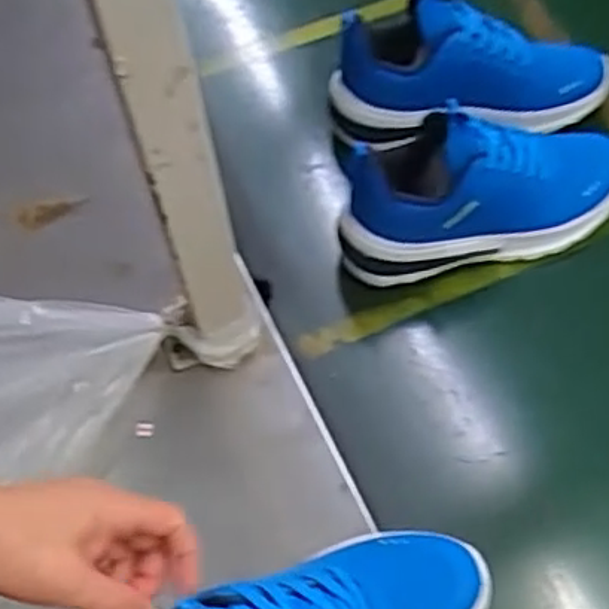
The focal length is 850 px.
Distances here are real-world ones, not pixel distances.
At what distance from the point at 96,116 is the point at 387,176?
311 millimetres

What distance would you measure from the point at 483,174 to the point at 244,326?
22.0 centimetres

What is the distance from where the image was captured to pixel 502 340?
0.705 meters

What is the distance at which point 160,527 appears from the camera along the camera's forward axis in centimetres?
43.4

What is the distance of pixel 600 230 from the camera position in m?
0.765

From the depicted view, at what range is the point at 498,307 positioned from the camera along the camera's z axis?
72.7 centimetres

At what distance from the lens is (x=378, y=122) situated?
799 mm

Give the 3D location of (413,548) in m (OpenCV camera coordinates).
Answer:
(0.068, 0.152, 0.509)

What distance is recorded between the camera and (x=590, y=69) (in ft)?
2.681

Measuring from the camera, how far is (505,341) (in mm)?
704

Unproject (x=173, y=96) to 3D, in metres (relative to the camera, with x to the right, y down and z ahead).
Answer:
(-0.067, -0.105, 0.487)

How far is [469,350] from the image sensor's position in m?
0.701

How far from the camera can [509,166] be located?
0.694 meters

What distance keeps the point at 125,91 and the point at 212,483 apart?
0.277 meters

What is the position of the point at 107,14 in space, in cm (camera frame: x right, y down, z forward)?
(-8.8, -12.7, 43.1)
